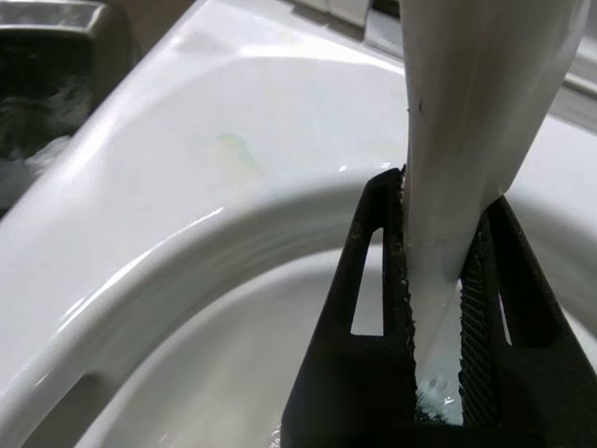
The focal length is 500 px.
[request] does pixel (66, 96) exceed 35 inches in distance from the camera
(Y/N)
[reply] N.
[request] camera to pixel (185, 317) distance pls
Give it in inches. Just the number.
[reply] 10.2
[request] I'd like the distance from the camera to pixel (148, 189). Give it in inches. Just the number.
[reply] 8.9
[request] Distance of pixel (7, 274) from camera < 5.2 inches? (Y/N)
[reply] N.
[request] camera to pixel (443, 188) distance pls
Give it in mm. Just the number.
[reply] 96
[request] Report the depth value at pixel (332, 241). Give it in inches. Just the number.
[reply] 10.5
